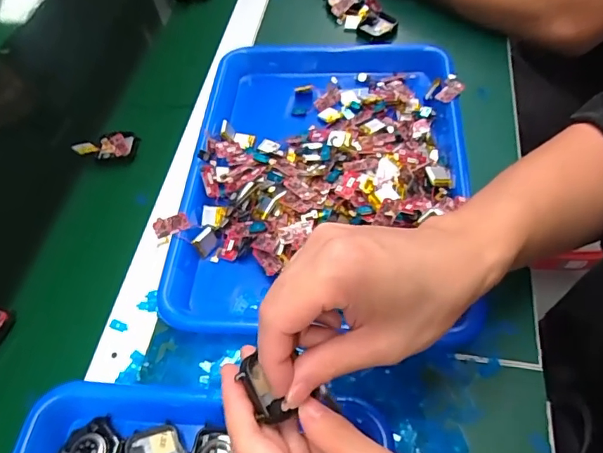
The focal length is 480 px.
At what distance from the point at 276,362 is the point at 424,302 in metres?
0.08

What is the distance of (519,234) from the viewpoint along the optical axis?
278mm

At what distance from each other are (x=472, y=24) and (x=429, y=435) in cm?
46.0

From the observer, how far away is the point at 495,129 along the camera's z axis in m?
0.64

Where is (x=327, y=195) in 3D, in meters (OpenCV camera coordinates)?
(0.021, -0.026, 0.396)

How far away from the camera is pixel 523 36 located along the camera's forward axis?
51.6 cm

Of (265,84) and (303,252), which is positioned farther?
(265,84)

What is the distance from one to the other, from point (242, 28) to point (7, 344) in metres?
1.39

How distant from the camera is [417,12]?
602 mm

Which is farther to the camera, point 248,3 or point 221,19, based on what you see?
point 248,3

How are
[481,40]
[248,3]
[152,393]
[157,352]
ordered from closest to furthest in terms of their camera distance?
[152,393] → [157,352] → [481,40] → [248,3]

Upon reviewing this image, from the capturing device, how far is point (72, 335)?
42.0 cm

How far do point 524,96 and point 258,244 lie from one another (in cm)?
52.6

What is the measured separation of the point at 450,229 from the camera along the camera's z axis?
0.27 meters

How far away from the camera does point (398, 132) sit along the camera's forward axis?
1.442ft

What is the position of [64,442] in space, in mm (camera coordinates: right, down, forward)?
(-167, 152, 335)

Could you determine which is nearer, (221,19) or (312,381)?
(312,381)

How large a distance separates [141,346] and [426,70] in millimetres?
396

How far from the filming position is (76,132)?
129.6 cm

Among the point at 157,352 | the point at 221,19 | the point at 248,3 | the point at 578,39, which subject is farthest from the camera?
the point at 248,3

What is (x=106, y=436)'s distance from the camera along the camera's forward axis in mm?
334

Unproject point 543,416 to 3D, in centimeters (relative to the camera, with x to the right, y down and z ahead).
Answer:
(17.0, 13.3, 33.4)

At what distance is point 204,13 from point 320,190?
0.41 m
